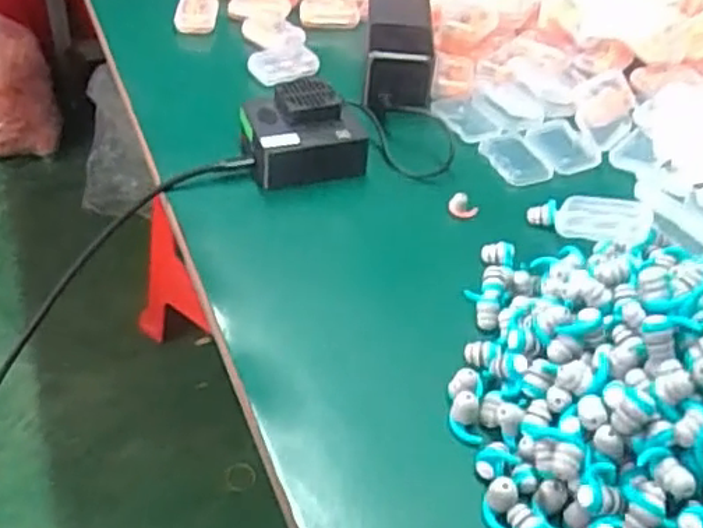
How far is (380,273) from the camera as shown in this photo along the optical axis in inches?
19.86

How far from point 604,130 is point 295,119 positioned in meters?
0.244

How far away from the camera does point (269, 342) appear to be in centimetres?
45.2

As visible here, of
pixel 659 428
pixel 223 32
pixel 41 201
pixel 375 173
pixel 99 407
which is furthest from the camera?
pixel 41 201

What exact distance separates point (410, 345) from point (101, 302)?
1.161 meters

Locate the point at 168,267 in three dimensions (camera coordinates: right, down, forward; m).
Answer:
(-0.317, 0.006, 1.347)

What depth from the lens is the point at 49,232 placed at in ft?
5.693

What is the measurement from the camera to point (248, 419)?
0.405 meters

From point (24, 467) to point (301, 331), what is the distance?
0.917 metres

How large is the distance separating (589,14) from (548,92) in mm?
96

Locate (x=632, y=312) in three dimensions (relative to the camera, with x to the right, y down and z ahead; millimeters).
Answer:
(134, 23, 396)

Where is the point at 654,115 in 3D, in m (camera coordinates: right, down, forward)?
(0.234, -0.116, 0.634)

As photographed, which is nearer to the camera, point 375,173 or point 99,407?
point 375,173

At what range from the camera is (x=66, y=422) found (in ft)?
4.198

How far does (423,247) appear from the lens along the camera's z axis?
52.2cm

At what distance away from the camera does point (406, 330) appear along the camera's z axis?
18.40 inches

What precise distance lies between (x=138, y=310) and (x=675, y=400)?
122.2 centimetres

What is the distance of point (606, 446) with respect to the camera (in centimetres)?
37.0

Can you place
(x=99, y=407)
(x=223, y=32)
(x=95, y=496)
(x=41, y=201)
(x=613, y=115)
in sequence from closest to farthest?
(x=613, y=115)
(x=223, y=32)
(x=95, y=496)
(x=99, y=407)
(x=41, y=201)

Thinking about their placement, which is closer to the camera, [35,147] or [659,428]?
[659,428]

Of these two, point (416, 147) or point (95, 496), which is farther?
point (95, 496)

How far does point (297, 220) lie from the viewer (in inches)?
21.29

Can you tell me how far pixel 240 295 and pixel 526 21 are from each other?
15.52 inches
